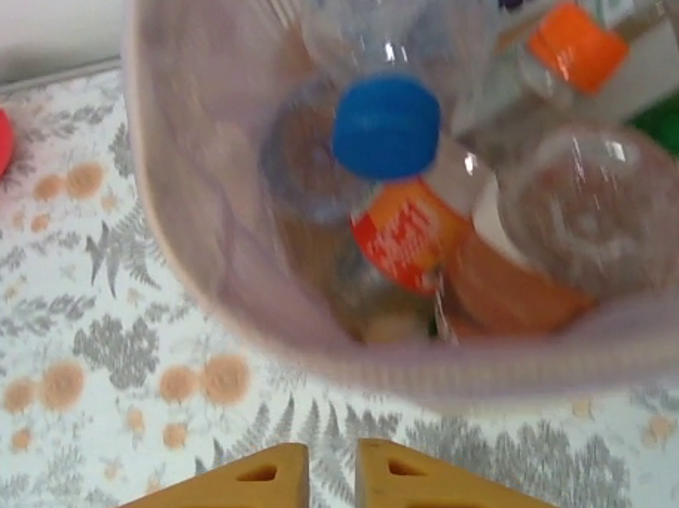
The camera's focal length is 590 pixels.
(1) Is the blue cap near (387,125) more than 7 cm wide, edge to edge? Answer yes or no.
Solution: No
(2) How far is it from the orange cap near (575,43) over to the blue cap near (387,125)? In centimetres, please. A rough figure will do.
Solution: 8
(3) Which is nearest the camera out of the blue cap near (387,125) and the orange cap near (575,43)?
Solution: blue cap
